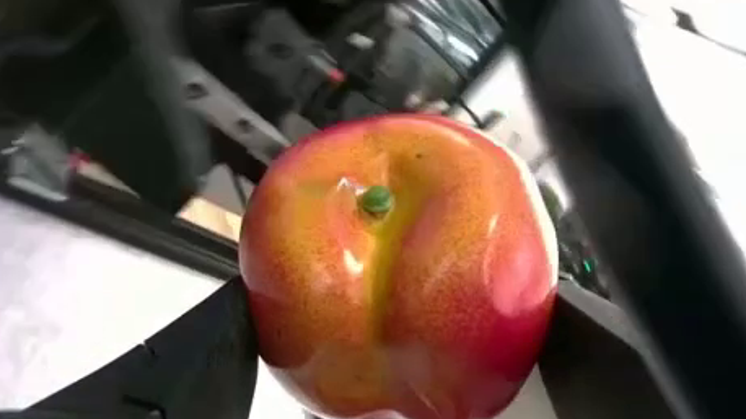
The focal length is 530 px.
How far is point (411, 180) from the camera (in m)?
0.10
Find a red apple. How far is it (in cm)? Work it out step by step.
Location: (401, 251)
Opposite edges: (239, 253), (555, 287)
Apparent span = √((555 - 239)² + (287 - 253)²) = 318 px
Actual span ≈ 5.7 cm
Depth = focal length × actual span / apparent span = 530 × 5.7 / 318 = 9.5 cm
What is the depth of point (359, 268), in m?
0.09
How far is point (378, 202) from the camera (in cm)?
9.2
